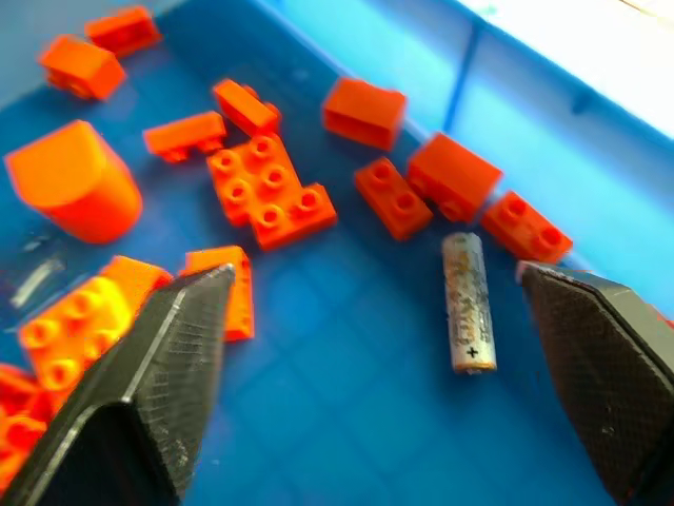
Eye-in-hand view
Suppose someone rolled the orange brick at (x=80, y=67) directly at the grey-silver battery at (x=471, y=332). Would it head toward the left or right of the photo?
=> Right.
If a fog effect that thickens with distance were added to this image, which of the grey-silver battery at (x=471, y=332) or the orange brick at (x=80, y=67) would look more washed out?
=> The orange brick.
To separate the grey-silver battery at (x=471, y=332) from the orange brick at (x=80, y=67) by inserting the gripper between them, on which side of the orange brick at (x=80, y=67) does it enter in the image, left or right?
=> Right.
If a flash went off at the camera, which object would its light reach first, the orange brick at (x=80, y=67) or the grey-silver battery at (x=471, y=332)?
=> The grey-silver battery.
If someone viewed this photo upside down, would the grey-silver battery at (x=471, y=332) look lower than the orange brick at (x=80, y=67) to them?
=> No.
